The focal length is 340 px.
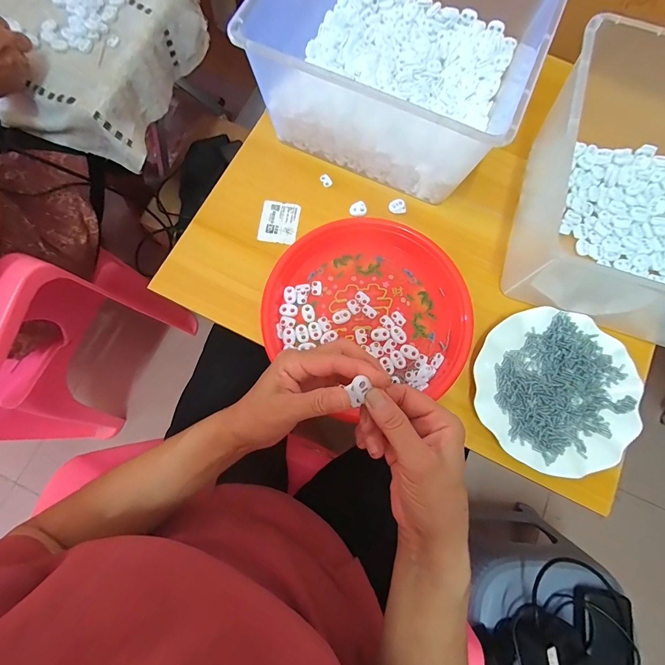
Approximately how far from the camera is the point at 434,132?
14.83 inches

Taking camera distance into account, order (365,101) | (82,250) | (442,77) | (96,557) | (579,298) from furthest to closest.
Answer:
1. (82,250)
2. (442,77)
3. (579,298)
4. (365,101)
5. (96,557)

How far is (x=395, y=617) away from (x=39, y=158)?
705 millimetres

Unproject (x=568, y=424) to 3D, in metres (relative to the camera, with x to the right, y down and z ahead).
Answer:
(0.272, 0.105, 0.395)

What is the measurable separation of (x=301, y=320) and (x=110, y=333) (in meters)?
0.739

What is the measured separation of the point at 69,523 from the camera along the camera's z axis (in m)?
0.291

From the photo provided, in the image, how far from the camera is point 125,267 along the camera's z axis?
0.666 metres

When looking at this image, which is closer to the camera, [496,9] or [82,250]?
[496,9]

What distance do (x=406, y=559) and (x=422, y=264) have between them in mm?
317

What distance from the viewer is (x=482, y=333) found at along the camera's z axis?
41.8 cm

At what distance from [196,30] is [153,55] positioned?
0.105 m

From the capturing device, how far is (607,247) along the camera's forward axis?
440mm

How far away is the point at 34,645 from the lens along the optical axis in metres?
0.182

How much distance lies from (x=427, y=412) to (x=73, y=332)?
60.4 cm

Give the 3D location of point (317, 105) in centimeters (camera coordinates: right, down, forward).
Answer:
(-1.7, -25.8, 39.0)

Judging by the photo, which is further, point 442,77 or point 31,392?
point 31,392

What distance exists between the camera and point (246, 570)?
0.300 metres

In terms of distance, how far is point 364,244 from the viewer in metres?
0.438

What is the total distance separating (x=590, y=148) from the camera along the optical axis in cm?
45.8

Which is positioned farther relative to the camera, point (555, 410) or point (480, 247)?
point (480, 247)

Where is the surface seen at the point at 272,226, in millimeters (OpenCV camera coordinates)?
(-78, -138, 447)

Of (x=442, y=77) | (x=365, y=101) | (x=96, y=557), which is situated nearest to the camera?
(x=96, y=557)

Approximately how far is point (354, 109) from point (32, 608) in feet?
1.611
